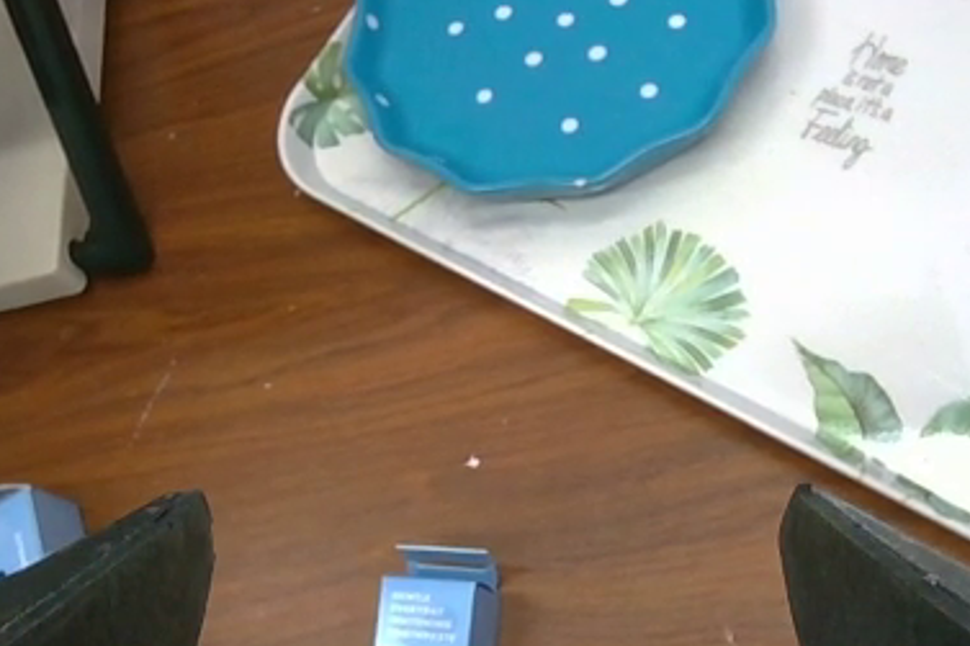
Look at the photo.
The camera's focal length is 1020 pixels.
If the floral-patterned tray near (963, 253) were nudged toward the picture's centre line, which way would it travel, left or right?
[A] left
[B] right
A
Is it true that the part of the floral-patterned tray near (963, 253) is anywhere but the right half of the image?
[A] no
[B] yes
A
